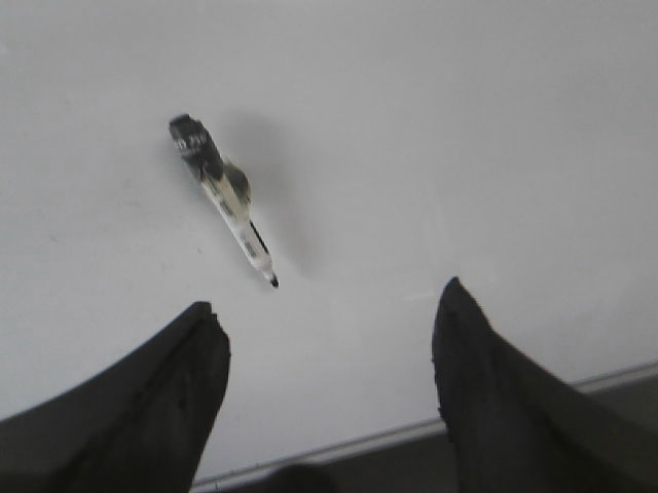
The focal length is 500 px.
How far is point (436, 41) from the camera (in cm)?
32.4
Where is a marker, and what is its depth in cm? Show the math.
Pixel: (224, 184)
Edge pixels: (180, 116), (268, 249)
Size in the image = √((268 − 180)² + (249 − 116)²) = 159 px
True size ≈ 10.4 cm
Distance = focal length × true size ÷ size in the image = 500 × 10.4 ÷ 159 = 32.7 cm
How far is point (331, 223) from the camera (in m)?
0.362
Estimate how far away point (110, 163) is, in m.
0.319
